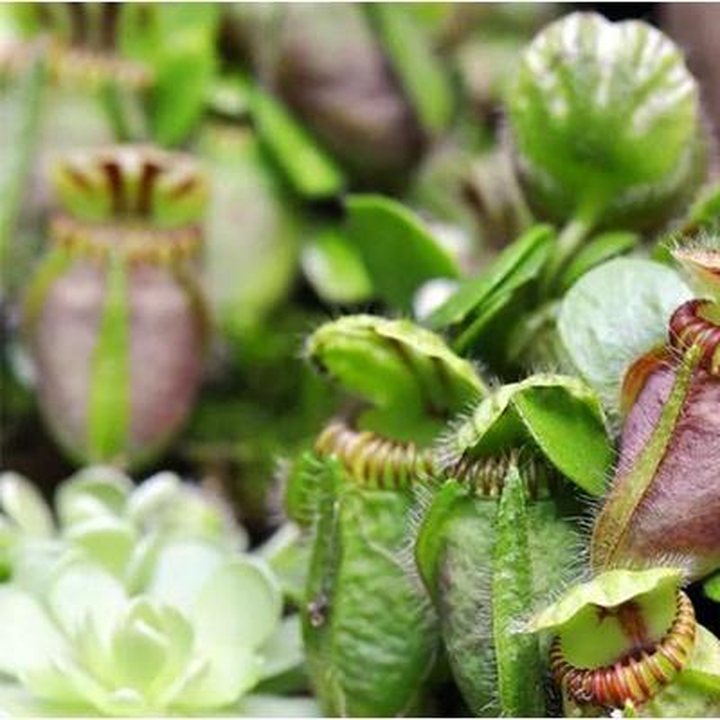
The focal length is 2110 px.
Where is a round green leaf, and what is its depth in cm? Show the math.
Pixel: (605, 123)
Opposite edges: (569, 15), (639, 225)
Span in pixels = √((639 - 569)² + (225 - 15)²) = 221 px
Real span ≈ 3.0 cm
Distance = focal length × real span / span in pixels = 2110 × 3.0 / 221 = 28.6 cm
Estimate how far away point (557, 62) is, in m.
0.284
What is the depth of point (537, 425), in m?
0.239
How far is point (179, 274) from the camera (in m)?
0.381
